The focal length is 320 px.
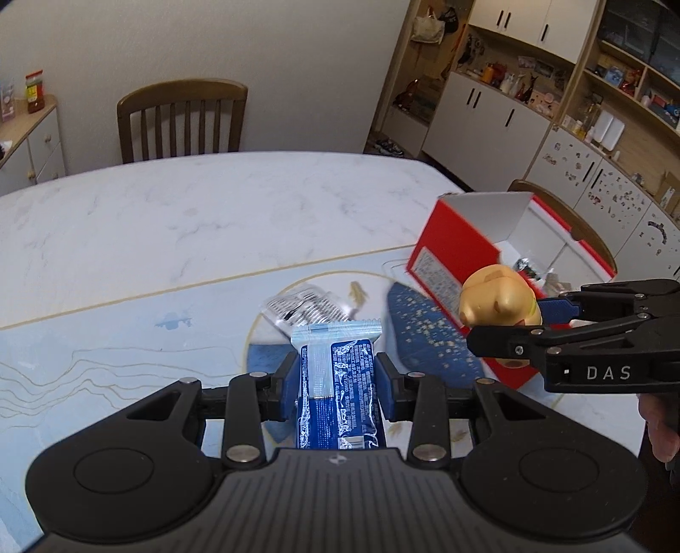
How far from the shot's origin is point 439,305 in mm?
362

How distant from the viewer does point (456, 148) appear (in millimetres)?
2233

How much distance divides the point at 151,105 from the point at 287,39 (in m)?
0.513

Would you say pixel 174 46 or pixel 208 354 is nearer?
pixel 208 354

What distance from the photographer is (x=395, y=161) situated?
0.662 m

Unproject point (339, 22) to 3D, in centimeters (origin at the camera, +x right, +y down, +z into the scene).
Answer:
(1.0, -95.6, 87.8)

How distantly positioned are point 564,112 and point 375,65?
4.462ft

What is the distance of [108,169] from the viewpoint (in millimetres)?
405

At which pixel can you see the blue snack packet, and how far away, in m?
(336, 396), 0.140 m

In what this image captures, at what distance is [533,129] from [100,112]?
231.4 centimetres

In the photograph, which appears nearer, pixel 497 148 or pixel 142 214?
pixel 142 214

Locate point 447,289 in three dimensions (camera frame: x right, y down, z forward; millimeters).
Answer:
(125, 7, 345)

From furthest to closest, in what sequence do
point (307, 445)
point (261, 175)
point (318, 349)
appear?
point (261, 175)
point (318, 349)
point (307, 445)

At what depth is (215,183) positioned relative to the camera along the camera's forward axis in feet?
1.430

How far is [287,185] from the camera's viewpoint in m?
0.474

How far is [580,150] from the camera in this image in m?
1.384

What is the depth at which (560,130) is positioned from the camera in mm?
1458

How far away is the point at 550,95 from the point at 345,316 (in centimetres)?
237.9
